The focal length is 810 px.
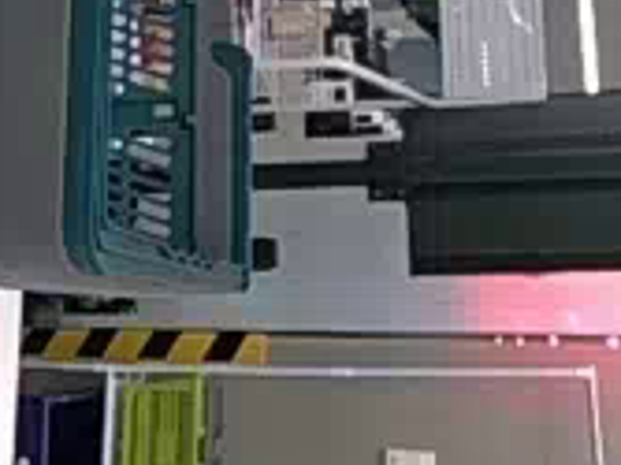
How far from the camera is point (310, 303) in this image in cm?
227.5

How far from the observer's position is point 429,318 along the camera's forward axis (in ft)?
7.35

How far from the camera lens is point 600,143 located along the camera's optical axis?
1.49m

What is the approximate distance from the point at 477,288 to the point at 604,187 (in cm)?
76.1

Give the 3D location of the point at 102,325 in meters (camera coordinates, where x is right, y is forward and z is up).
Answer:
(-0.615, 2.336, -0.275)

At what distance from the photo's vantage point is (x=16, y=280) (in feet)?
0.97

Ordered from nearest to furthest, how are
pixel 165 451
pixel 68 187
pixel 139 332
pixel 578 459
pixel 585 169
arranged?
1. pixel 68 187
2. pixel 585 169
3. pixel 165 451
4. pixel 578 459
5. pixel 139 332

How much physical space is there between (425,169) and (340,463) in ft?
3.30

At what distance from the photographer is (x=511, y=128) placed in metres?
1.55

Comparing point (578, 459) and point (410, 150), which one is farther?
point (578, 459)

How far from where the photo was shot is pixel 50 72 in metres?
0.28

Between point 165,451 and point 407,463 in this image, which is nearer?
point 165,451

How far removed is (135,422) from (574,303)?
1.15 meters

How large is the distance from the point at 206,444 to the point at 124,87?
5.024ft

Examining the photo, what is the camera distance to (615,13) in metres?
5.68

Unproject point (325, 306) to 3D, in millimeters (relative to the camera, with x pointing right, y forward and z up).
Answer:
(31, 2271, -202)

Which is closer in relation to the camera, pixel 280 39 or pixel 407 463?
pixel 280 39

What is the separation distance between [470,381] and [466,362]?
2.24 inches

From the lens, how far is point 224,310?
7.545 feet

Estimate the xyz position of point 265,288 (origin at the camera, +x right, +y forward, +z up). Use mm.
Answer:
(-132, 2291, -155)

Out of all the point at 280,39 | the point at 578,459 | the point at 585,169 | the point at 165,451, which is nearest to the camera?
the point at 585,169

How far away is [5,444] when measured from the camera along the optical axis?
2.296ft

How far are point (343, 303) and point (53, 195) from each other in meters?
2.01
